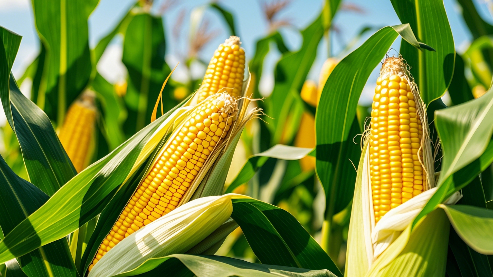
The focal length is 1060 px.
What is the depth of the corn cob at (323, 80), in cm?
149.1
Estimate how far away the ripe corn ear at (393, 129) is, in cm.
88.9
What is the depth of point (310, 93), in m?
2.133
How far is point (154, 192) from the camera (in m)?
0.915
